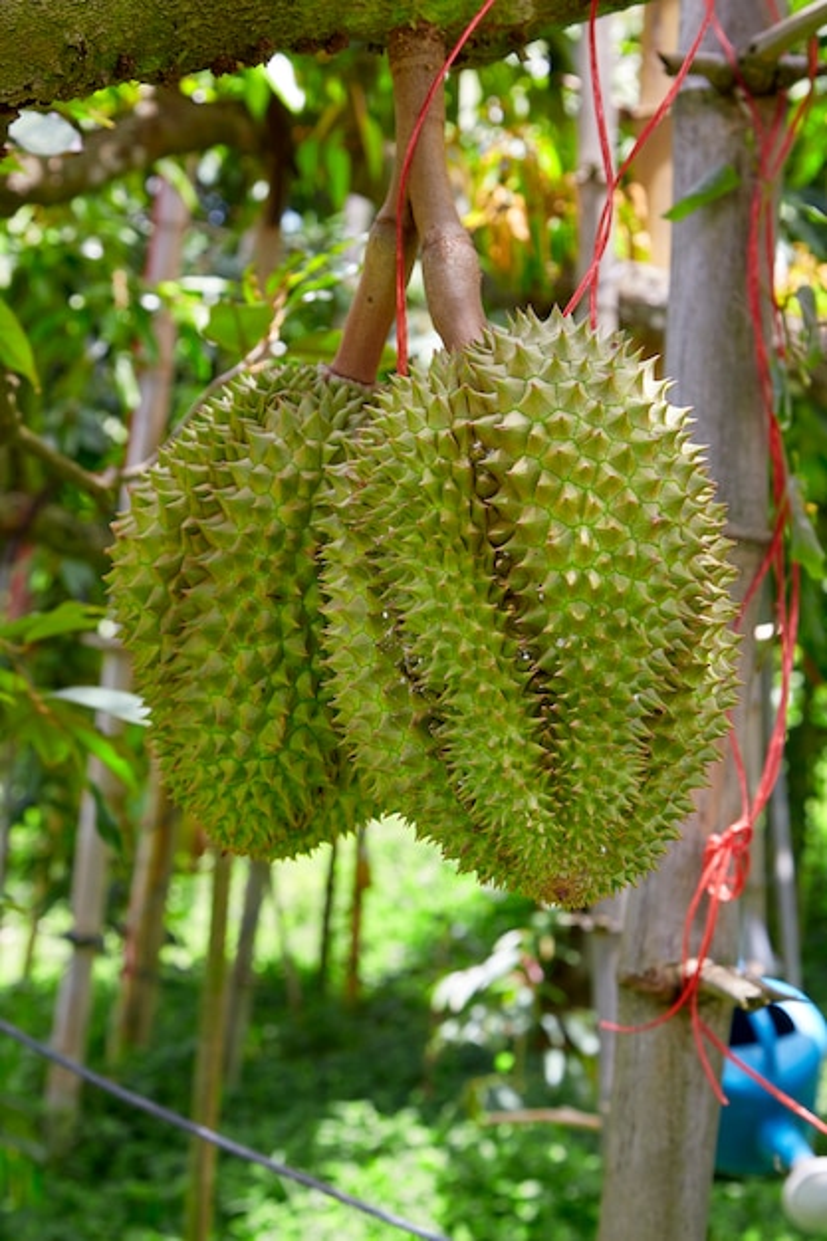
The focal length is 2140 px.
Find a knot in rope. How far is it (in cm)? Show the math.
Location: (726, 861)
Opposite edges: (716, 899), (742, 815)
Size in the image = sqrt((742 - 716)^2 + (899 - 815)^2) = 88 px
Actual size: about 4.8 cm
Depth = focal length * actual size / size in the image = 2140 * 4.8 / 88 = 116.7 cm
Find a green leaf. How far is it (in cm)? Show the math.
Location: (108, 702)
Opposite edges: (56, 690), (147, 714)
Size in the image = sqrt((147 - 56)^2 + (714 - 690)^2) = 94 px
Actual size: about 6.1 cm
Depth = focal length * actual size / size in the image = 2140 * 6.1 / 94 = 138.9 cm
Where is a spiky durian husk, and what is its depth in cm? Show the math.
Location: (530, 609)
Opposite edges: (514, 320), (554, 899)
Size in the image = sqrt((554 - 514)^2 + (899 - 320)^2) = 580 px
Actual size: about 25.0 cm
Depth = focal length * actual size / size in the image = 2140 * 25.0 / 580 = 92.2 cm
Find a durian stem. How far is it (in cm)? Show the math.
Location: (417, 223)
Opposite edges: (373, 381), (429, 28)
Size in the image = sqrt((429 - 373)^2 + (381 - 28)^2) = 357 px
Actual size: about 16.0 cm
Depth = focal length * actual size / size in the image = 2140 * 16.0 / 357 = 95.9 cm
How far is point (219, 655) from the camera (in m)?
0.992
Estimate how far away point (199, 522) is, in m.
1.004
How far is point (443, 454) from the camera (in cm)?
92.2
